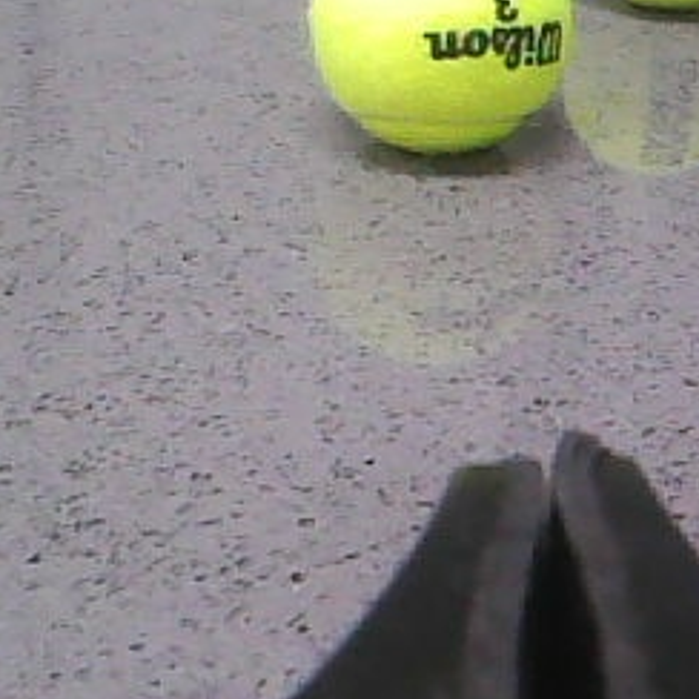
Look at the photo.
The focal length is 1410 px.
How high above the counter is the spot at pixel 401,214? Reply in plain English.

Its height is 0.0 cm.

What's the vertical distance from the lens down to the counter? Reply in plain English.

It's 15.0 cm up.

